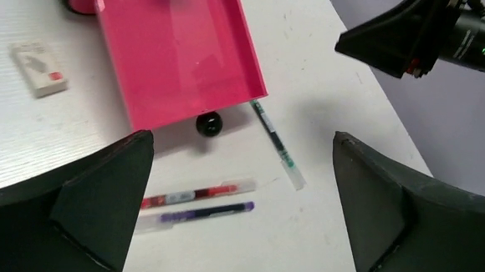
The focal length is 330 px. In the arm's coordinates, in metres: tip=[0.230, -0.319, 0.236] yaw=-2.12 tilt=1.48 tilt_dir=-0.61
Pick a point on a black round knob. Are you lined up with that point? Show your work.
Black round knob: pixel (210, 123)
Going straight down, the gripper lands at: (118, 228)
Gap right in the picture ≈ 0.061 m
Gap up in the picture ≈ 0.109 m
Picture right, in the arm's axes = (cos(yaw), sin(yaw)) = (cos(-2.12), sin(-2.12)) = (-0.522, -0.853)
Picture up, in the arm's axes = (-sin(yaw), cos(yaw)) = (0.853, -0.522)
Move = gap right × picture right + gap up × picture up = 0.061 × (-0.522, -0.853) + 0.109 × (0.853, -0.522) = (0.061, -0.109) m
Goal = tip + move = (0.230, -0.319) + (0.061, -0.109) = (0.291, -0.428) m
Distance to move = √(0.061² + (-0.109)²) = 0.125 m
Lined up (within 0.02 m)? 0.125 ≥ 0.02, so no
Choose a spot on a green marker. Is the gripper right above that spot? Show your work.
Green marker: pixel (295, 177)
Going straight down, the gripper lands at: (118, 228)
Gap right in the picture ≈ 0.212 m
Gap up in the picture ≈ 0.091 m
Picture right, in the arm's axes = (cos(yaw), sin(yaw)) = (cos(-2.12), sin(-2.12)) = (-0.522, -0.853)
Picture up, in the arm's axes = (-sin(yaw), cos(yaw)) = (0.853, -0.522)
Move = gap right × picture right + gap up × picture up = 0.212 × (-0.522, -0.853) + 0.091 × (0.853, -0.522) = (-0.033, -0.228) m
Goal = tip + move = (0.230, -0.319) + (-0.033, -0.228) = (0.197, -0.547) m
Distance to move = √((-0.033)² + (-0.228)²) = 0.230 m
Lined up (within 0.02 m)? 0.230 ≥ 0.02, so no
